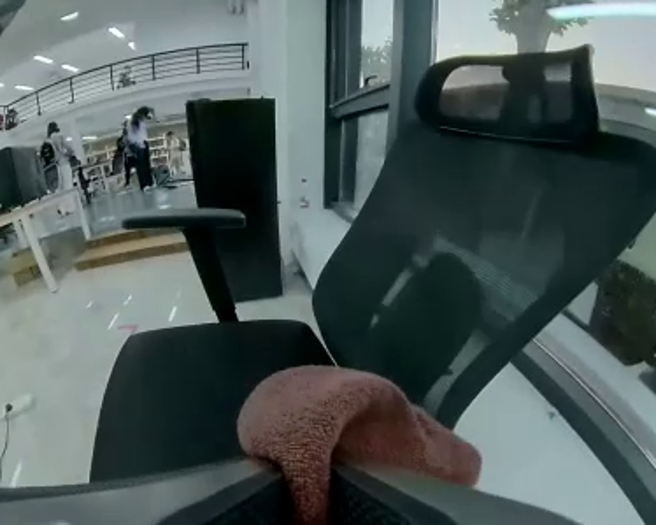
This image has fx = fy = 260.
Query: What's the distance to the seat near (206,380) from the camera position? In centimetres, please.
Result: 42 centimetres
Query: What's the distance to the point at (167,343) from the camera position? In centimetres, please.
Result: 48 centimetres
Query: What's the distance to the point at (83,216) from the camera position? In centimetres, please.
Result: 232 centimetres
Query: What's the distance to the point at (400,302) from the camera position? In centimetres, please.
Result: 43 centimetres
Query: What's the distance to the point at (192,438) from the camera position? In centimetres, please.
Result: 31 centimetres
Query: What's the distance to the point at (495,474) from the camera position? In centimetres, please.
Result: 33 centimetres
